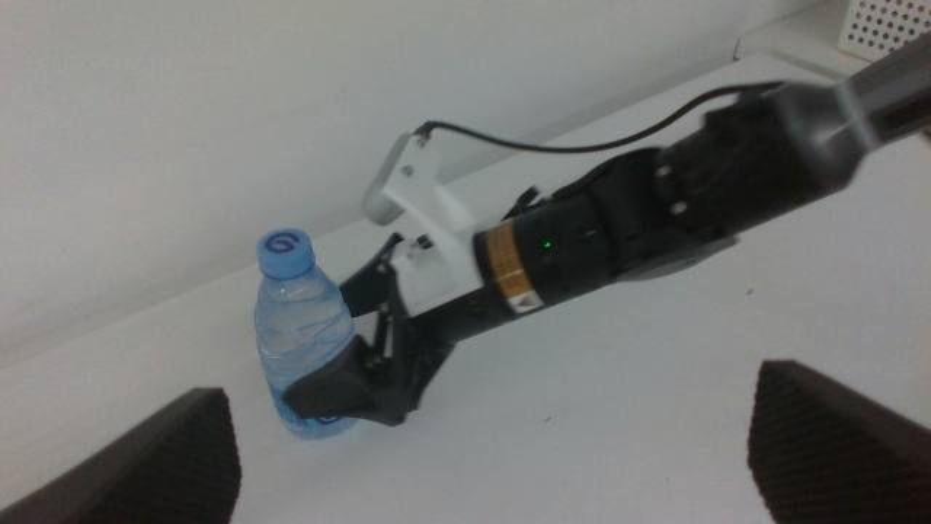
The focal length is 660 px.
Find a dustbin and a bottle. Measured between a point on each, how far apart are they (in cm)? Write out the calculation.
Dustbin: at (888, 22), depth ≈ 89.9 cm
Bottle: at (298, 328), depth ≈ 41.7 cm
Difference across the image ≈ 77.2 cm
Depth difference = 89.9 - 41.7 = 48.2 cm
Total distance = √(difference across the image² + depth difference²) = √(77.2² + 48.2²) = 91.0 cm
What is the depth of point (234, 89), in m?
0.582
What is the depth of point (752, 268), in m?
0.616
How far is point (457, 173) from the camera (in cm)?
78.7
